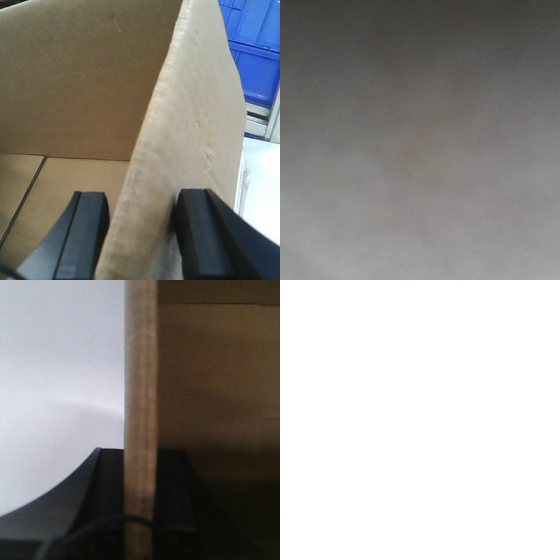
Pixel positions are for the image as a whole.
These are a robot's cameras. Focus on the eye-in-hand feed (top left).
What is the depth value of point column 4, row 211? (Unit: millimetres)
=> 398 millimetres
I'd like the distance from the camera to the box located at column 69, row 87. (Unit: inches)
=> 10.1 inches
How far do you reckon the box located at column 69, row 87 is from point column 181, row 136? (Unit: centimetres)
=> 16.9 centimetres
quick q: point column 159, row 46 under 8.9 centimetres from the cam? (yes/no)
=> no
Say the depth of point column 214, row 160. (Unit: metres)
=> 0.171 metres
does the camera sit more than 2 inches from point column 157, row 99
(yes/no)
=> yes
